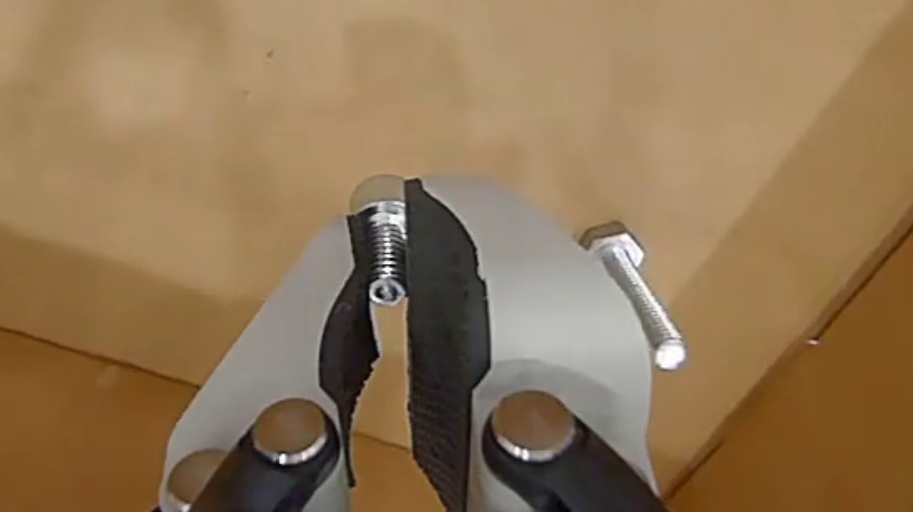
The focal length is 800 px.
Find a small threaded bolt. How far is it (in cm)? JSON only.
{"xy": [381, 200], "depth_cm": 12.7}
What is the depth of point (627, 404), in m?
0.10
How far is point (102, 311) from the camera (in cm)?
17.6
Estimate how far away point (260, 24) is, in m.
0.15
